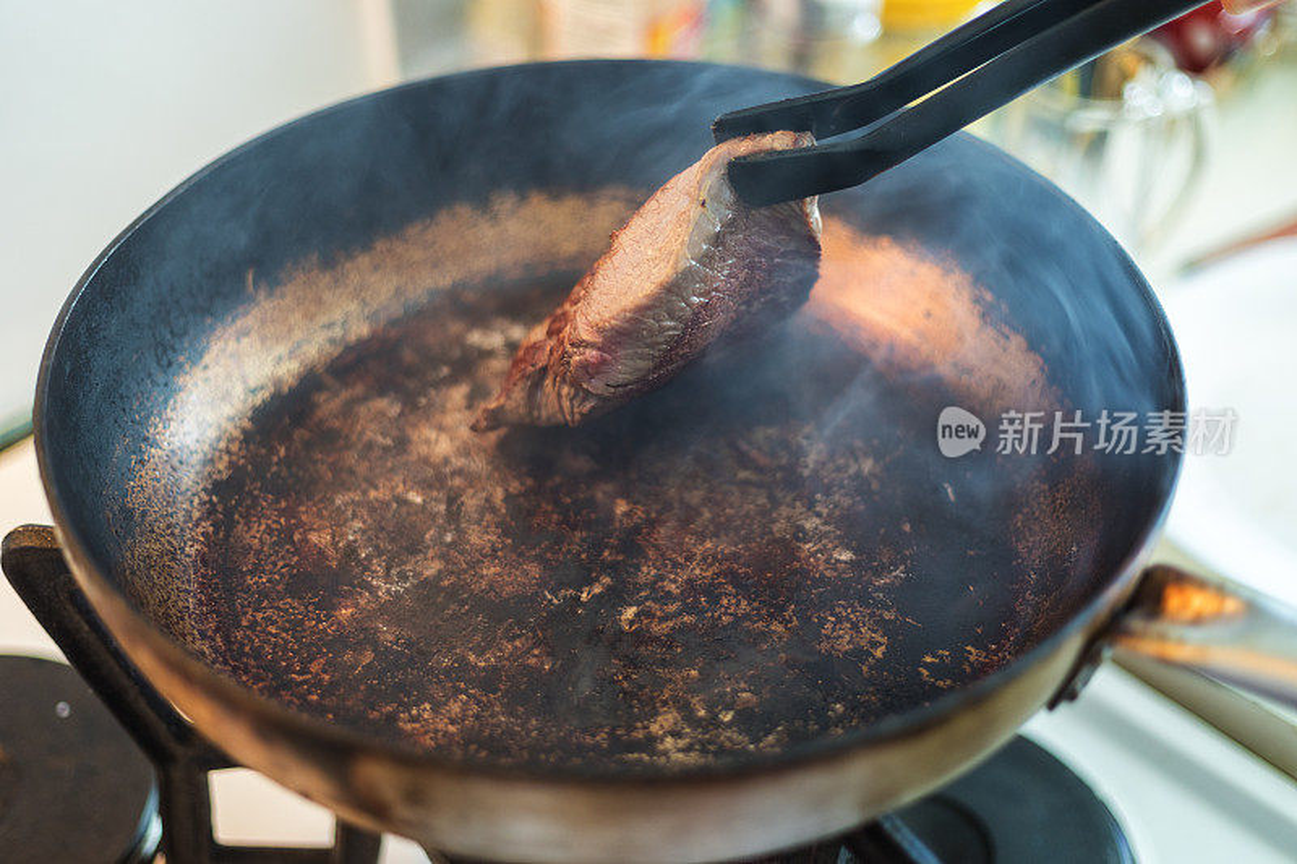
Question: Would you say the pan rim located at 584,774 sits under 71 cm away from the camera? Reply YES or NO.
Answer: YES

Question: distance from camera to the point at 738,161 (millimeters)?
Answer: 474 mm

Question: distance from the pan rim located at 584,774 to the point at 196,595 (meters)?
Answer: 0.174 m

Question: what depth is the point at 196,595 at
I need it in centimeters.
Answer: 47.6 cm

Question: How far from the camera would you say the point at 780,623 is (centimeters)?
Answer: 46.7 cm

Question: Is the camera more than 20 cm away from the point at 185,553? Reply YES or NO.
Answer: YES

